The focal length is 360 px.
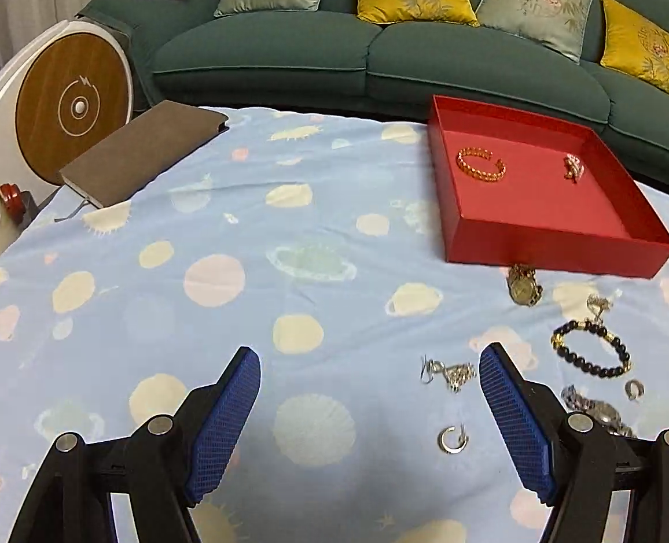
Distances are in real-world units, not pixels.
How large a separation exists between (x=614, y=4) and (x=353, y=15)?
108.3 centimetres

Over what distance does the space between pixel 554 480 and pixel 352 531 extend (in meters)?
0.145

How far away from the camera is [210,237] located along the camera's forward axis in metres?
0.304

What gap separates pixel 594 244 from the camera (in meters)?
0.241

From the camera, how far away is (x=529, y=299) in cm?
25.3

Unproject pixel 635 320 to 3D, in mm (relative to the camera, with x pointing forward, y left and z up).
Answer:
(233, -265, -47)

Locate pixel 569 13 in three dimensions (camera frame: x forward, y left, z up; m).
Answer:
(0.810, -0.803, 0.916)

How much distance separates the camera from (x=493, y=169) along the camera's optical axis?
374mm

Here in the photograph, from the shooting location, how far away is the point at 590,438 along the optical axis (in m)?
0.060

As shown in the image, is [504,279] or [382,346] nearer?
[382,346]

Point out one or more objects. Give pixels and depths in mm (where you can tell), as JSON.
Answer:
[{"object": "gold bracelet", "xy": [481, 164]}, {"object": "black bead bracelet", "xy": [592, 349]}, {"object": "brown notebook", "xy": [144, 152], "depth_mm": 380}, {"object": "green sofa", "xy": [427, 57], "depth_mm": 786}, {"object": "red tray", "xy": [555, 257], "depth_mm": 260}, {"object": "silver chain", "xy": [451, 373]}]

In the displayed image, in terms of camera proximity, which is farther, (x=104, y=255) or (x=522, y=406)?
(x=104, y=255)

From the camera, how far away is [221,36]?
0.886 m

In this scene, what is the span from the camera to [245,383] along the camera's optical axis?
10.9 cm

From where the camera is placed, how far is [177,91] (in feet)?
3.253

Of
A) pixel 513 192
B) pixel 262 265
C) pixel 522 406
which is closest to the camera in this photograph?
pixel 522 406

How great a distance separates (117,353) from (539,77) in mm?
1040

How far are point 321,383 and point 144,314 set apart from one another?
14.7 cm
